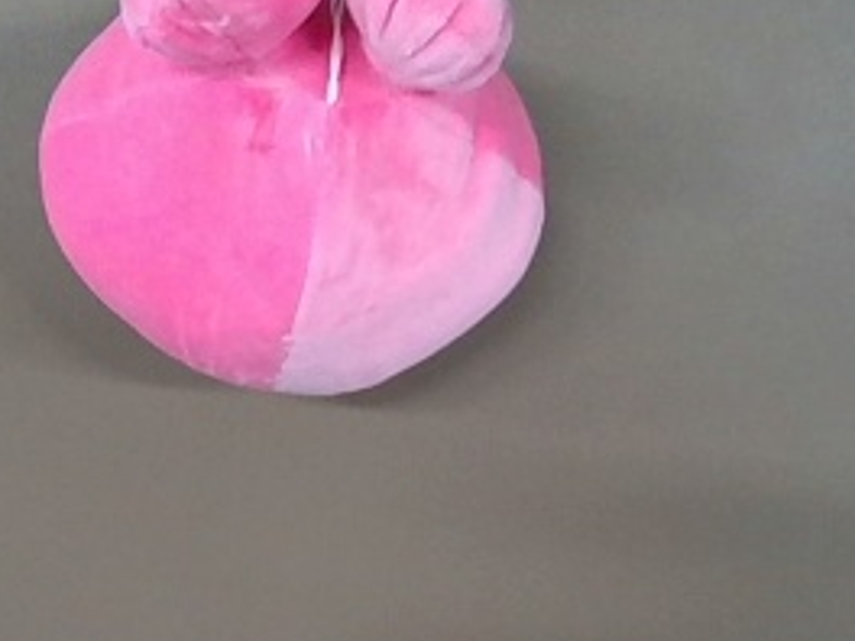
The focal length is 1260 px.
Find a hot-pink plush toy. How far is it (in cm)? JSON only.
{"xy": [289, 153], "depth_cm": 39.1}
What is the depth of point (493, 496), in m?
0.57
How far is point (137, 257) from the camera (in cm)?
43.4
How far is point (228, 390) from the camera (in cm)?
55.6
